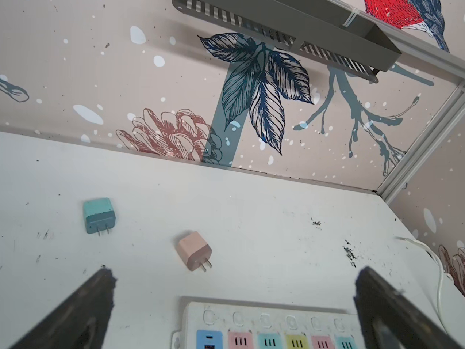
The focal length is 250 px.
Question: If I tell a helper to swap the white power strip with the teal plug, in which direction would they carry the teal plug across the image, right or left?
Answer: right

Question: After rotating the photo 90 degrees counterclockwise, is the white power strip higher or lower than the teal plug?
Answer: higher

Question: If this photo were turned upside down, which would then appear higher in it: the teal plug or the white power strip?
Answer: the white power strip

